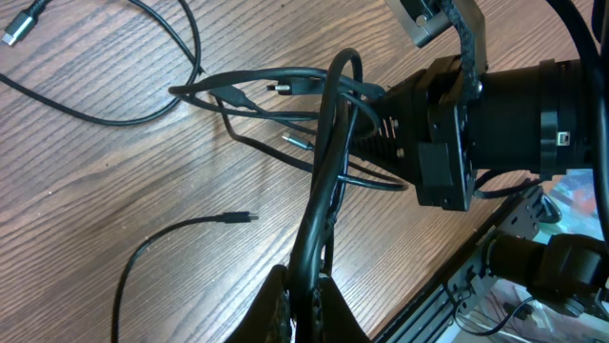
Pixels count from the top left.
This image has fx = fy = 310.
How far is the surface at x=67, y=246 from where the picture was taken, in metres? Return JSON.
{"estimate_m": 0.271}
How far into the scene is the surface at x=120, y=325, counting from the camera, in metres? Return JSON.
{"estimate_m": 0.292}
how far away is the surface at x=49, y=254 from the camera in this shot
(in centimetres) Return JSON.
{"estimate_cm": 26.6}
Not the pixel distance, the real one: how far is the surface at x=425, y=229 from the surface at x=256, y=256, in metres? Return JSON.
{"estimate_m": 0.243}
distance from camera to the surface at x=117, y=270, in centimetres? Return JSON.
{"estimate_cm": 28.8}
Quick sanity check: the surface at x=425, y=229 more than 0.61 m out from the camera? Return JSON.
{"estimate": false}
